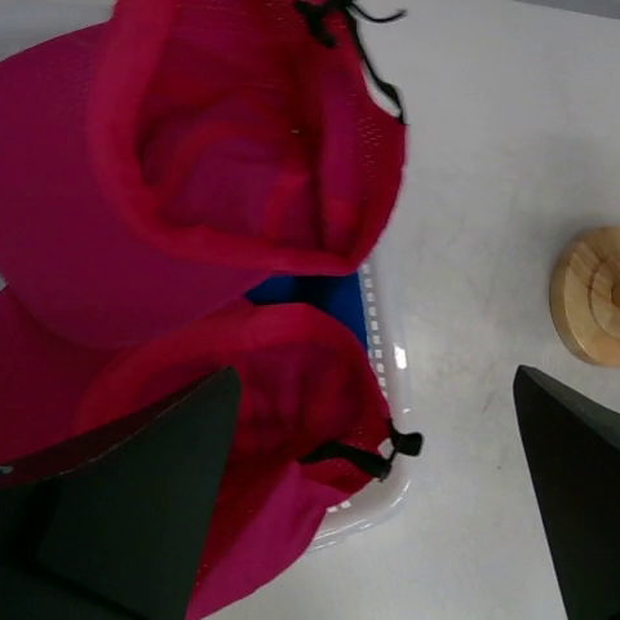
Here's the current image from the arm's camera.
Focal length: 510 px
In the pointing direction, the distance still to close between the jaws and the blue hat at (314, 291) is 16.8 cm.
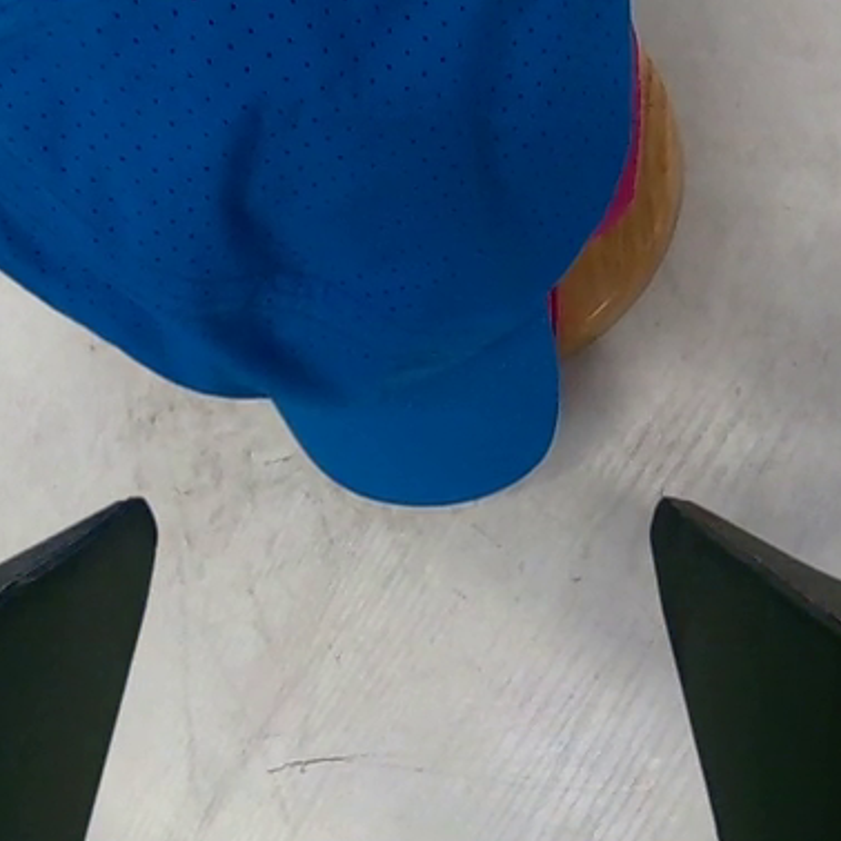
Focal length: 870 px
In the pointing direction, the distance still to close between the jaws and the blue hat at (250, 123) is 5.2 cm.
